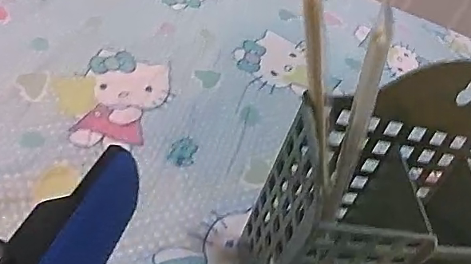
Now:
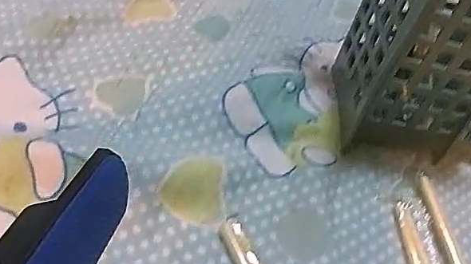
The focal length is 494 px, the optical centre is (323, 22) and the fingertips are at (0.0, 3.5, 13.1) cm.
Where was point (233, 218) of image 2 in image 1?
out of view
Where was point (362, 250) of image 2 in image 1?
out of view
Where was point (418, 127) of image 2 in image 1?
out of view
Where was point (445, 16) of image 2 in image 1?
[327, 244]
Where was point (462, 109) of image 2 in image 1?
out of view
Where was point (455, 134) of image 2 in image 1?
out of view
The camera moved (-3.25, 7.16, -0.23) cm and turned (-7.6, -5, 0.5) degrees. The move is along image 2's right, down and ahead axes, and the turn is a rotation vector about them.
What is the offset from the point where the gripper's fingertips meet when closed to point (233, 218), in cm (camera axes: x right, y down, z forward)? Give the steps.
In image 1: out of view, so can't triangulate
Depth by eye ≈ 19.8 cm
Right of the camera ≈ -3.9 cm
Down from the camera ≈ 8.4 cm
From the fingertips = (right, down, depth) − fingertips = (-3.9, 8.4, 19.8) − (0.0, 3.5, 13.1) = (-3.9, 4.9, 6.7) cm
Between the fingers? no
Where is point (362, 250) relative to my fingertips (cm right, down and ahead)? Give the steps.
In image 1: out of view, so can't triangulate
Depth by eye ≈ 20.8 cm
Right of the camera ≈ 1.8 cm
Down from the camera ≈ 10.4 cm
From the fingertips = (right, down, depth) − fingertips = (1.8, 10.4, 20.8) − (0.0, 3.5, 13.1) = (1.8, 6.9, 7.7) cm
Between the fingers? no
